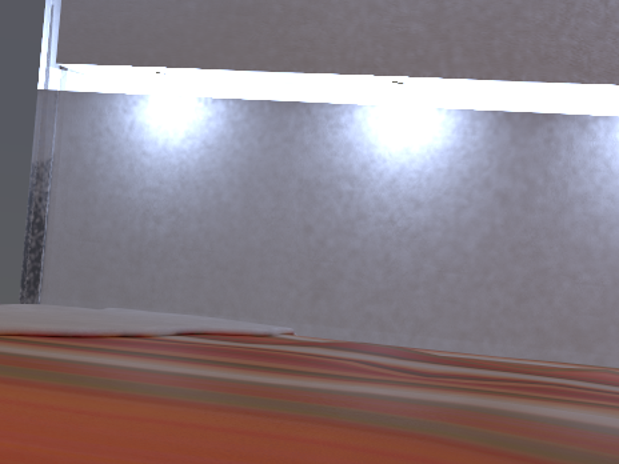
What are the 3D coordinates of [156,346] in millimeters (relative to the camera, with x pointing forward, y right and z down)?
(1943, -247, 186)

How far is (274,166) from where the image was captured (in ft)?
14.9

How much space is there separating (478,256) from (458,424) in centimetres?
302

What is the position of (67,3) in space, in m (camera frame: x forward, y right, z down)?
(4.65, -0.91, -0.86)

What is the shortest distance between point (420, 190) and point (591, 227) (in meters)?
0.64

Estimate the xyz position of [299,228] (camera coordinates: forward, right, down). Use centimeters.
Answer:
(447, -4, -1)

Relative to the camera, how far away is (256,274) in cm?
452

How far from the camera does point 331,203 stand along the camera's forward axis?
14.5 ft

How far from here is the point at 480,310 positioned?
418 cm

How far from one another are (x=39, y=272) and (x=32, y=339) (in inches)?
120

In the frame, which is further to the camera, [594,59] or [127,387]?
[594,59]

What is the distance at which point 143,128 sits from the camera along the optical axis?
474 cm

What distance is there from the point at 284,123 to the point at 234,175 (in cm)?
28

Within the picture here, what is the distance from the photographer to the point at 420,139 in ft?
14.2

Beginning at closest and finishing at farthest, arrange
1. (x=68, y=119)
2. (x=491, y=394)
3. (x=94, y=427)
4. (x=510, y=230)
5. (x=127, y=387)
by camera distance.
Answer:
(x=94, y=427) < (x=127, y=387) < (x=491, y=394) < (x=510, y=230) < (x=68, y=119)

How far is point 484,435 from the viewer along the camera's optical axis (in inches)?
46.9

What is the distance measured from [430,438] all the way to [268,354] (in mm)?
811

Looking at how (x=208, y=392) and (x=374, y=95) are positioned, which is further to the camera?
(x=374, y=95)

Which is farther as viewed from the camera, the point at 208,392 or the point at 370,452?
the point at 208,392

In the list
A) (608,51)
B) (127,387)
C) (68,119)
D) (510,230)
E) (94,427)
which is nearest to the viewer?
(94,427)

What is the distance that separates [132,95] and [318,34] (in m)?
0.90

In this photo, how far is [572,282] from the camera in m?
4.07

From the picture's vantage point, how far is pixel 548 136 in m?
4.14
